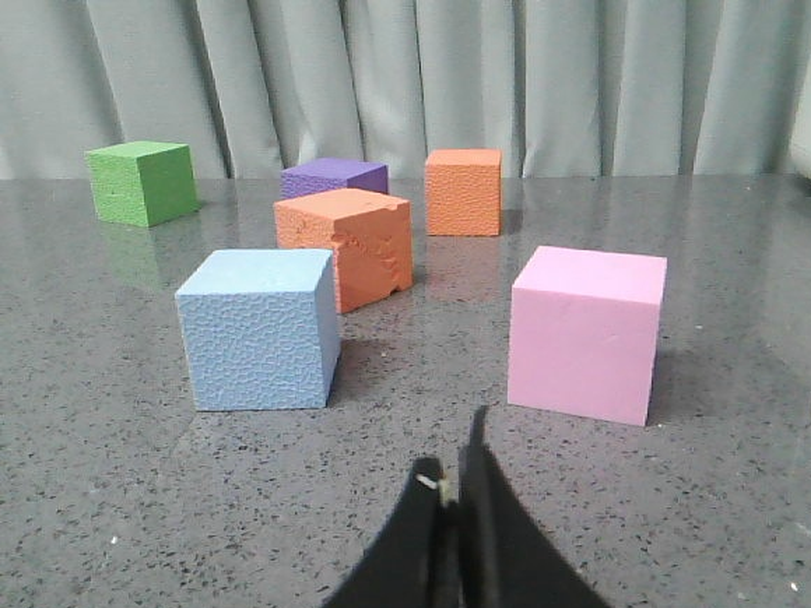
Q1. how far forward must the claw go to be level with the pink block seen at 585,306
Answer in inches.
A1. 6.9

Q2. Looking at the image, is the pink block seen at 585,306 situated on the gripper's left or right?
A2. right

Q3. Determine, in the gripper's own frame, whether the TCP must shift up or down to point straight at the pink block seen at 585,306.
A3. down

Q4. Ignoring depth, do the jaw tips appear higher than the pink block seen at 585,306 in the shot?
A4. no

